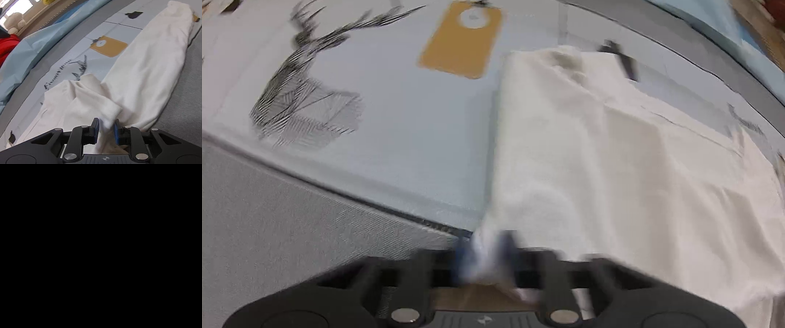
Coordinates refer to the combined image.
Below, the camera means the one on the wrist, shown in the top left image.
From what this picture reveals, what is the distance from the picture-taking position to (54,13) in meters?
0.938

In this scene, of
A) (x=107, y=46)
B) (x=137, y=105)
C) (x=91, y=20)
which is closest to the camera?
(x=137, y=105)

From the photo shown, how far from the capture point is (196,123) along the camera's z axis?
0.412ft

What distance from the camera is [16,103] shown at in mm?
418

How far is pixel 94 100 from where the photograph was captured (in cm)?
16.5

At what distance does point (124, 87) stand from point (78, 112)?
97 mm

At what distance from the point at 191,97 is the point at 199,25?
0.735 feet

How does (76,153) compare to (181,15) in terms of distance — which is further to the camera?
(181,15)

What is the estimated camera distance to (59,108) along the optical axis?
26.3 centimetres

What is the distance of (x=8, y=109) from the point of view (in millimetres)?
441

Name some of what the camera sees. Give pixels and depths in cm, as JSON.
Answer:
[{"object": "light blue cover", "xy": [31, 46], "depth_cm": 48.5}, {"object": "sleeve", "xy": [96, 101], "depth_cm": 16.2}]

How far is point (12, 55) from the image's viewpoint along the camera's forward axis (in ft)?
1.560

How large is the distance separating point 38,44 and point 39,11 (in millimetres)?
721

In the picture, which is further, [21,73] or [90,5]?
[90,5]

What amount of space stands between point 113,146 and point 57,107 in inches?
7.11

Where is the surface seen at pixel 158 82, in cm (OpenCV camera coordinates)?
(9.8, -0.2, 19.1)

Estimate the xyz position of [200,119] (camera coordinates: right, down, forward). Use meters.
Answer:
(0.144, 0.050, 0.125)

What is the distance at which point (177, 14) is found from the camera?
0.872 feet
